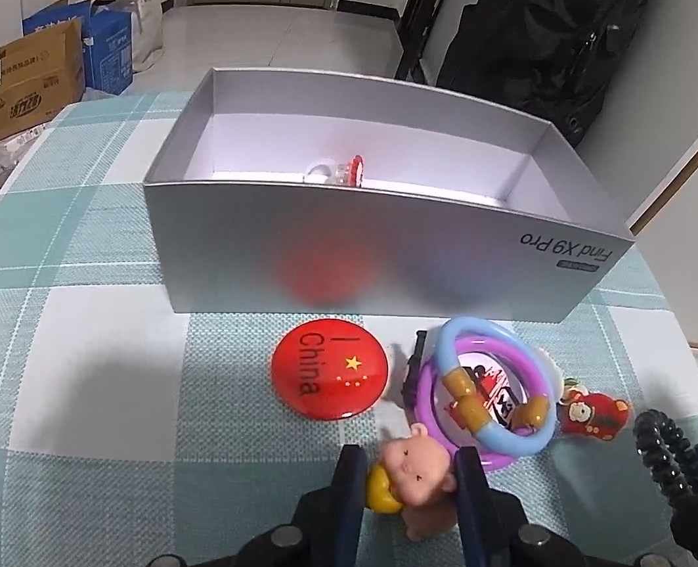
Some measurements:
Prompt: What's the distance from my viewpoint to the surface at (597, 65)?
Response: 0.364 m

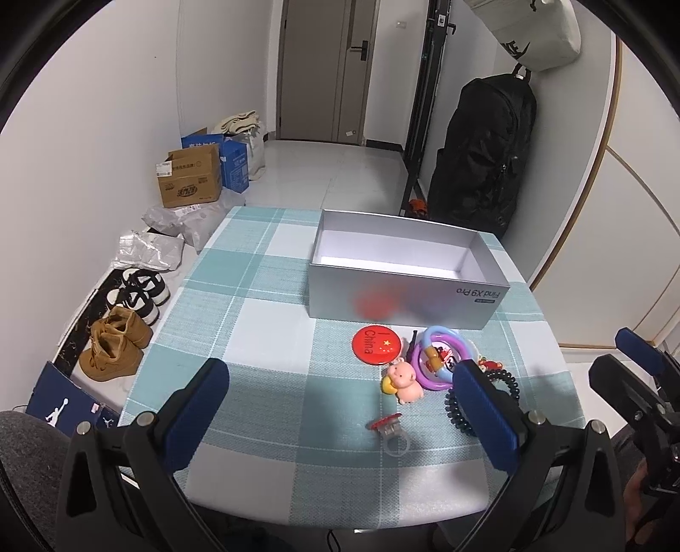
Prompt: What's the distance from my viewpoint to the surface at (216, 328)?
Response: 0.220 m

